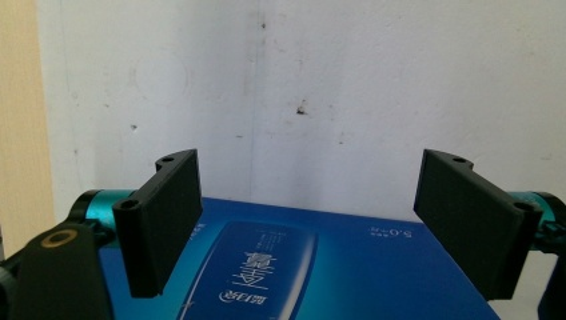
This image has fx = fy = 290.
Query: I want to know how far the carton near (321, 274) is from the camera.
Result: The depth is 162 mm.
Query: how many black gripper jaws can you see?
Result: there are two black gripper jaws.
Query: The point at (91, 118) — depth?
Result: Depth: 272 mm.
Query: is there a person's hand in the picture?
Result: no, there's no hand in view.
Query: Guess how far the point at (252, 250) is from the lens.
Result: 179 mm.
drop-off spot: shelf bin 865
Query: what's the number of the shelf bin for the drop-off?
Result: the drop-off is shelf bin 865.
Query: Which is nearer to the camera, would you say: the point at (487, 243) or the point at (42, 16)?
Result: The point at (487, 243).
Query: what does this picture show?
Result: a robot gripper with two black jaws is open in front of a blue printed box, with a scuffed white wall behind it.
